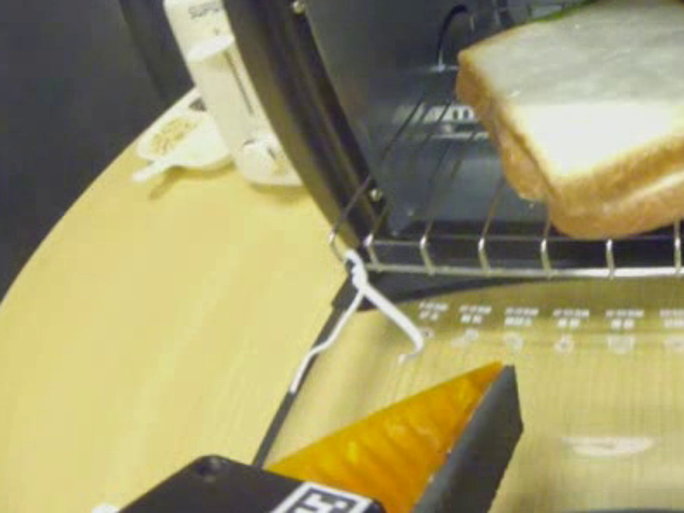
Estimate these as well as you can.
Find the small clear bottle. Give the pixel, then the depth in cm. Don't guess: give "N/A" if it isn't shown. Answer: N/A
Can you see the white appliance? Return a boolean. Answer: true
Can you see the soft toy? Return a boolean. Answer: false
